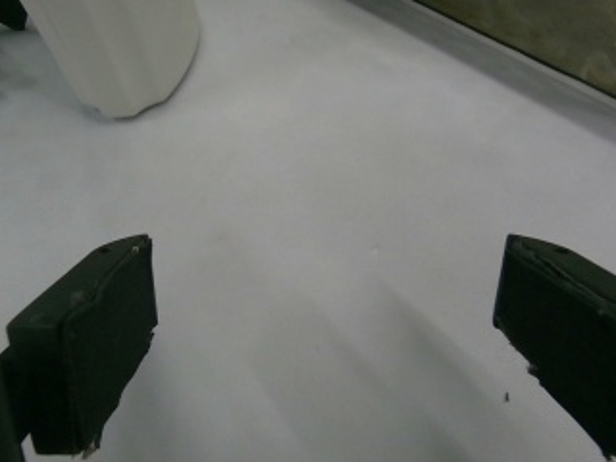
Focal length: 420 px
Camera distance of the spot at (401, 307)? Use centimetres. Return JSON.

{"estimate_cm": 13.2}

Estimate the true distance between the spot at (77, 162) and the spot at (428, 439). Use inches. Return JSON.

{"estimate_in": 6.5}

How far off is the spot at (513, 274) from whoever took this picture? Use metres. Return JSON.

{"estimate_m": 0.085}

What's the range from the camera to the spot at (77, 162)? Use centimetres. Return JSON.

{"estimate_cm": 17.1}

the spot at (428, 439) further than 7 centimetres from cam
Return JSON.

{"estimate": true}

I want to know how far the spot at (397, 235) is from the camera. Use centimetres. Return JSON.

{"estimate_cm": 14.6}

